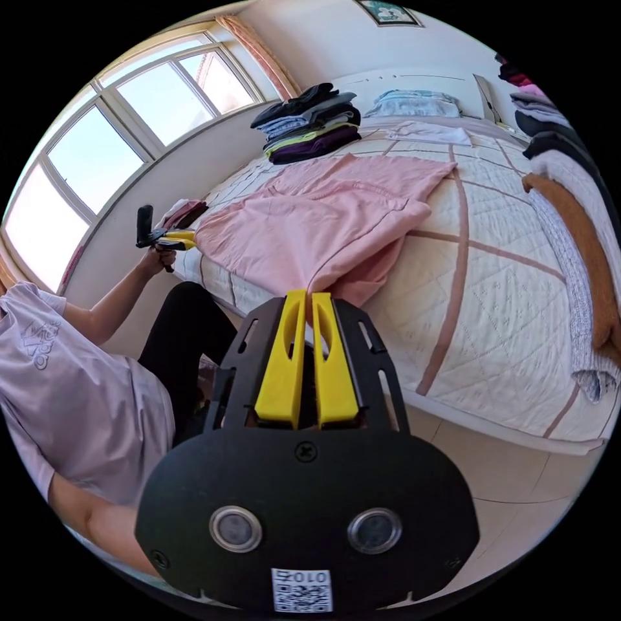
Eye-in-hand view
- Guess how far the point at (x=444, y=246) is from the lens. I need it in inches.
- 6.2 inches.
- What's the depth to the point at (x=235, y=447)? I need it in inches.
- 1.7 inches.
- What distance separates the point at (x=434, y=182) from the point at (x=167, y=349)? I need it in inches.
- 26.2 inches.
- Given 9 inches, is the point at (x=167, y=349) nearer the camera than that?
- No.
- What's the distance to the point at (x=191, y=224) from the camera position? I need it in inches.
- 27.5 inches.
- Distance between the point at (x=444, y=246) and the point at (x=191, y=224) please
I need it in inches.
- 38.4 inches.
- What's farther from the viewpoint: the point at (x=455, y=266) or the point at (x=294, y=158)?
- The point at (x=294, y=158).
